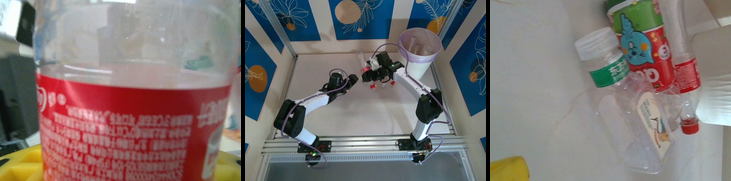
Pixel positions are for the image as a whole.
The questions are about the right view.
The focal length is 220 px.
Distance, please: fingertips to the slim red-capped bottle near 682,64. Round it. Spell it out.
twenty-four centimetres
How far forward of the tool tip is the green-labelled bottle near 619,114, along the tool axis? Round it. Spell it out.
eleven centimetres
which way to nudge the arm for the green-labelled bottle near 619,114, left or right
left
